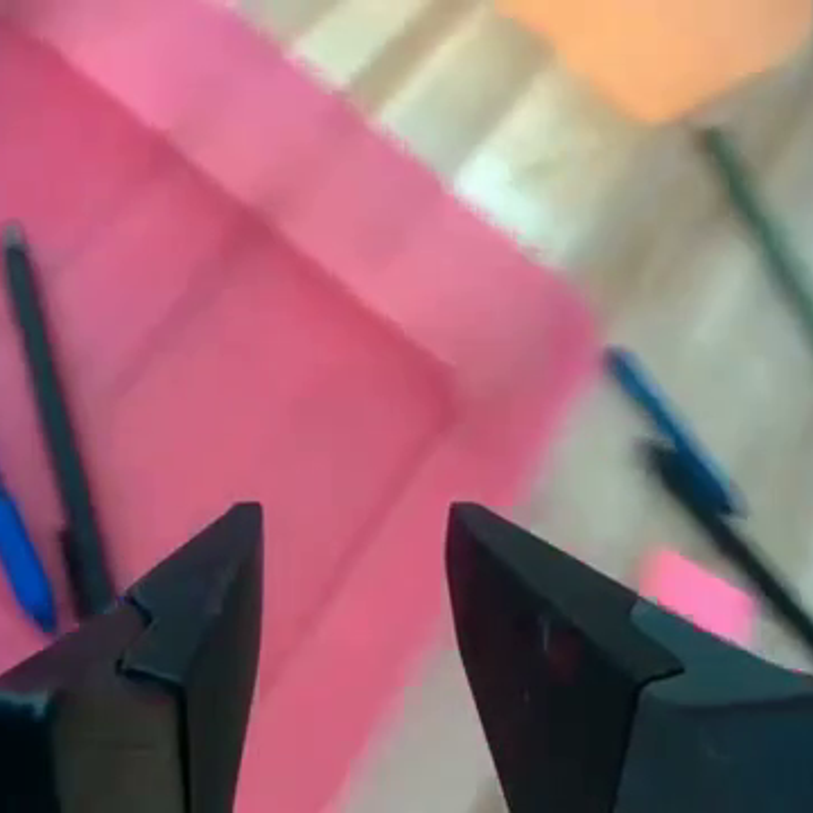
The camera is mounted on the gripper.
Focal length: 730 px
Is the black pen seen at (46,418) leftwards compared to the claw? Answer: yes
what's the forward distance to the black pen seen at (46,418) from the fingertips along the gripper's pointing direction
(in cm) Just the number. Answer: 12.6
What is the depth gap between the gripper fingertips and the blue pen seen at (1,525), along the approach direction only in cm? Just the number. Answer: 10.1
Does the hand's line of travel pass the blue pen seen at (1,525) at a distance of 4.9 centimetres or less? Answer: no
